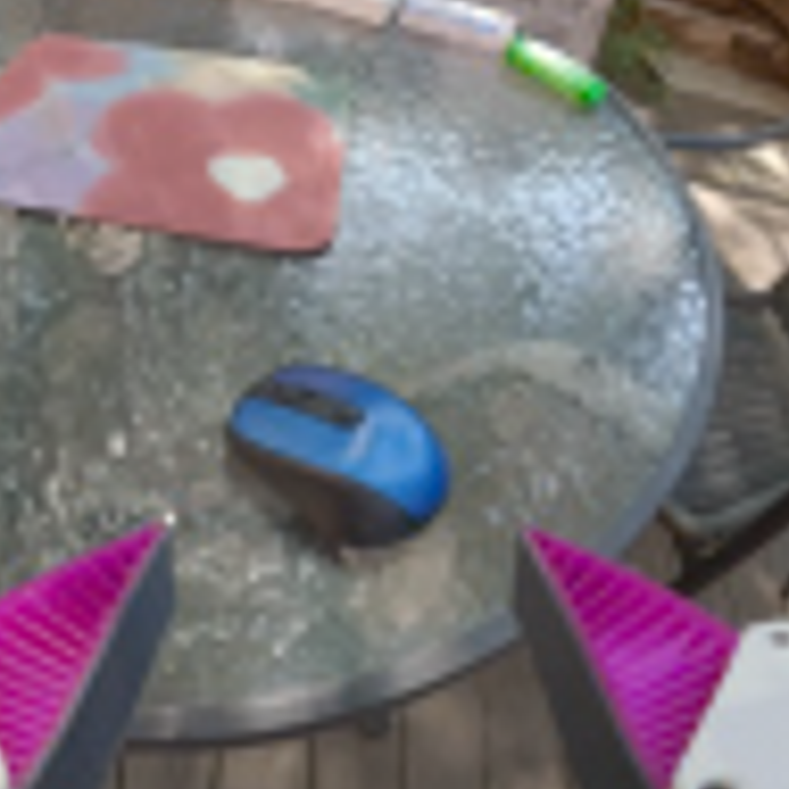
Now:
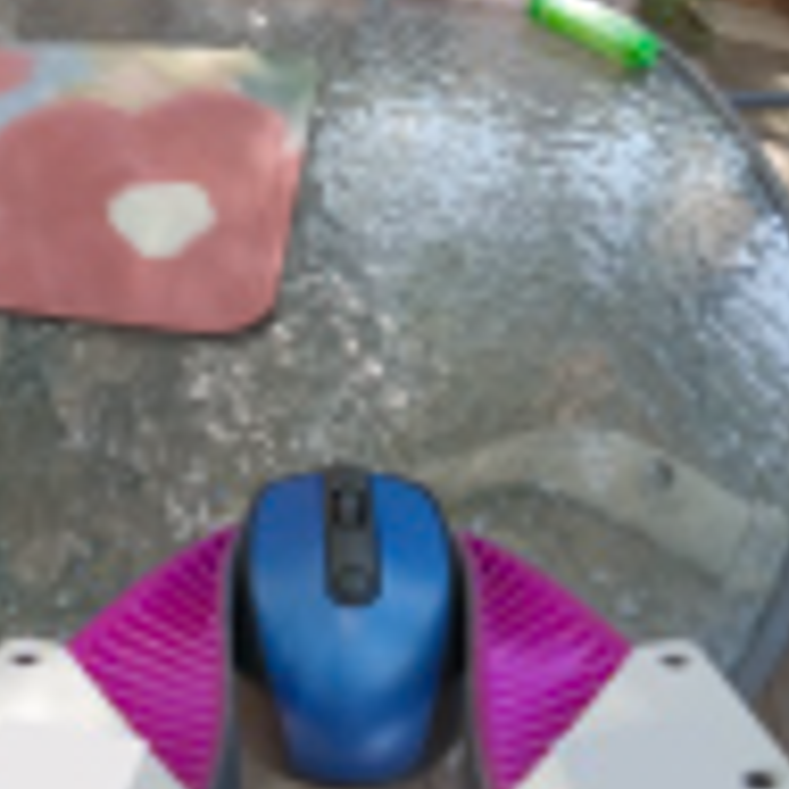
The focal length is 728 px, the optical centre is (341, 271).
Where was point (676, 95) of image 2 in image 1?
[618, 131]
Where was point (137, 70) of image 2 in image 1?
[212, 73]
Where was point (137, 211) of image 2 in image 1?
[229, 171]
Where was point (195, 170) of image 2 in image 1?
[268, 147]
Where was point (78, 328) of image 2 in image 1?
[197, 242]
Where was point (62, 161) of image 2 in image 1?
[165, 132]
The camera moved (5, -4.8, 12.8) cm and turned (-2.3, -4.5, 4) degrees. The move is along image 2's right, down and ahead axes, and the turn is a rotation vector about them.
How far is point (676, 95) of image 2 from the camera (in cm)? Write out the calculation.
In image 1: (618, 131)
Lens distortion: too large to triangulate
Estimated depth: about 41.3 cm
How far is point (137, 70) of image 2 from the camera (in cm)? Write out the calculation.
In image 1: (212, 73)
Lens distortion: too large to triangulate
Estimated depth: about 38.9 cm
